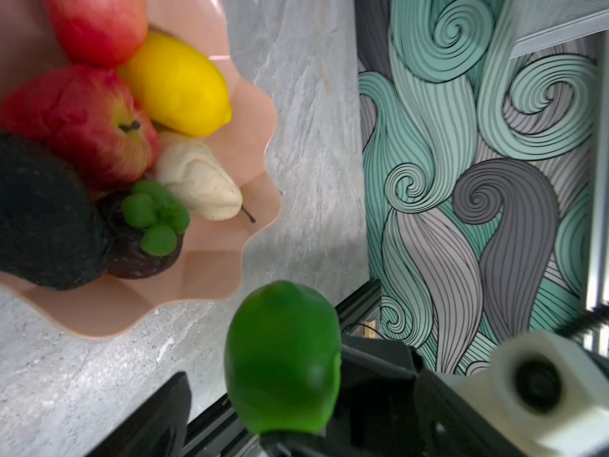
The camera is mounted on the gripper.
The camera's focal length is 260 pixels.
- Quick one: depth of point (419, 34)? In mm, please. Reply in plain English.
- Around 580 mm.
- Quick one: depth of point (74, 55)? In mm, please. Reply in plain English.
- Around 152 mm.
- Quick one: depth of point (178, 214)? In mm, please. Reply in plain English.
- Around 178 mm.
